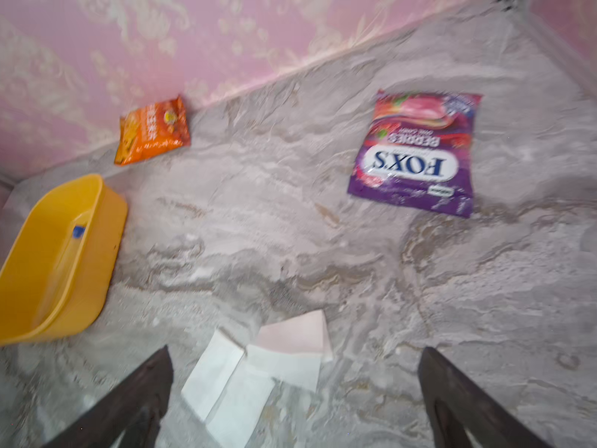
Report the depth value at the surface at 303,156. In inches, please. -> 15.1 inches.
How far back from the surface at 184,408 is the surface at 487,67 along the optical axis, in inches? -> 3.1 inches.
distance camera the surface at 179,71
In inches, please. -> 19.3 inches.
what is distance of the surface at 155,69 to the camera
In inches, please. -> 19.0 inches.
What's the z-distance of the surface at 240,72 from the camera, in inches? -> 19.8 inches.
Please report the distance between the lens and the surface at 216,409. In inches, please. -> 10.5 inches.
